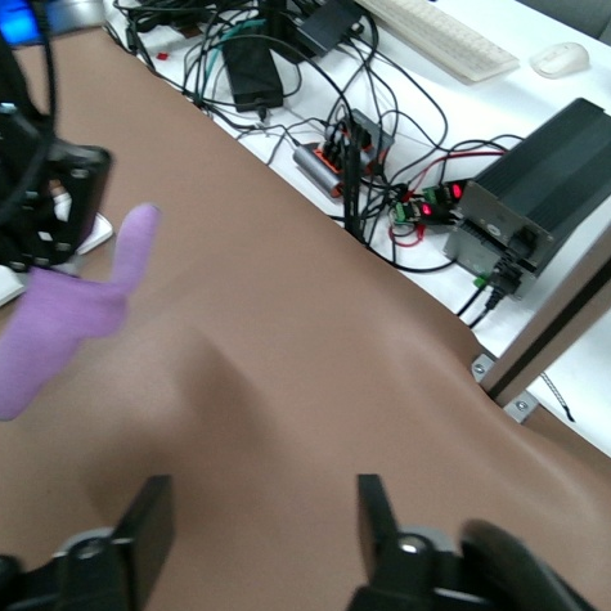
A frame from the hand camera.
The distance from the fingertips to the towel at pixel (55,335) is 22.4 centimeters.
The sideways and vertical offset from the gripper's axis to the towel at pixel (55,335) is 14.7 centimeters left and 2.5 centimeters up.
